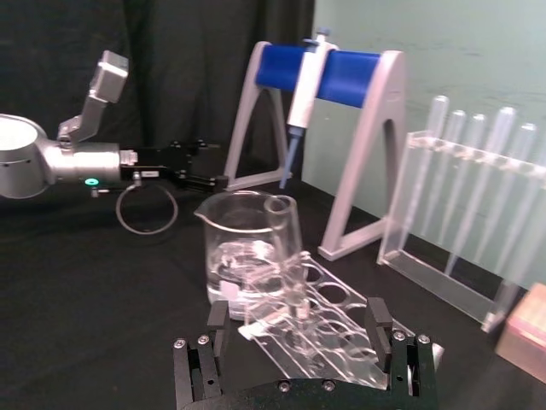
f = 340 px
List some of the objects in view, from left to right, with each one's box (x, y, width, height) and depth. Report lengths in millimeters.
1. glass beaker: [195, 190, 87, 130], 318 mm
2. blue pipette stand: [224, 42, 182, 219], 409 mm
3. blue and white pipette: [280, 29, 57, 160], 463 mm
4. clear test tube rack: [378, 126, 168, 205], 344 mm
5. clear glass test tube: [398, 96, 52, 153], 378 mm
6. pink box: [497, 284, 49, 100], 323 mm

